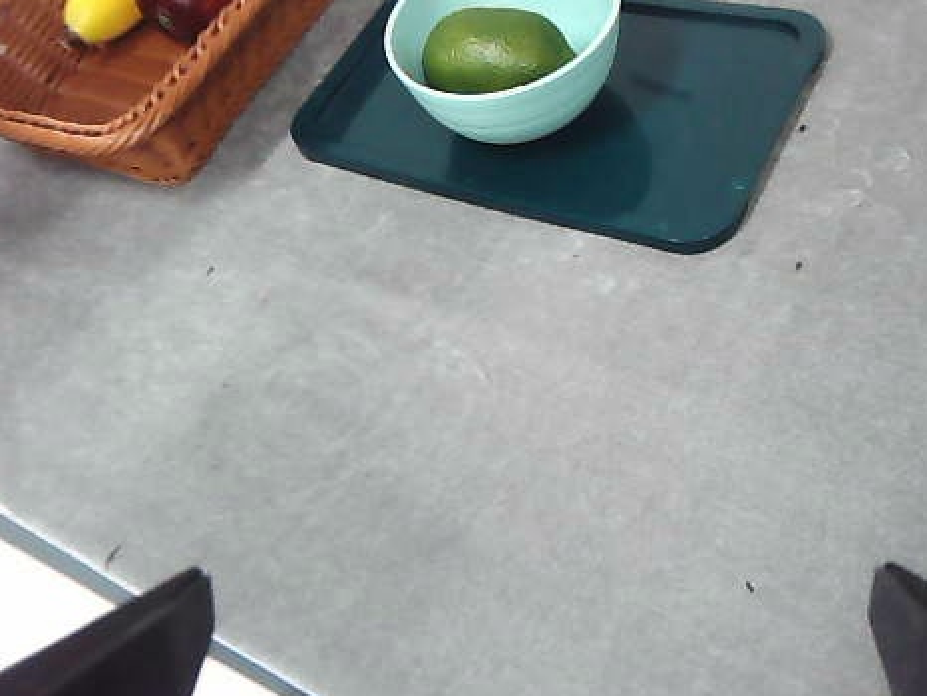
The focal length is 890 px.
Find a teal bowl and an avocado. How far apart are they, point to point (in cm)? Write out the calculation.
Teal bowl: at (546, 110), depth ~ 43.1 cm
Avocado: at (500, 50), depth ~ 44.2 cm
Offset across the image ~ 4.0 cm
Depth offset = 44.2 - 43.1 = 1.1 cm
Total distance = sqrt(offset across the image**2 + depth offset**2) = sqrt(4.0**2 + 1.1**2) = 4.1 cm
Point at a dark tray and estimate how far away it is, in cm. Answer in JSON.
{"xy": [725, 126], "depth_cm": 44.9}
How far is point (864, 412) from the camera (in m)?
0.358
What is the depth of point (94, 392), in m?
0.449
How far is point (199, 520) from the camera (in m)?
0.397
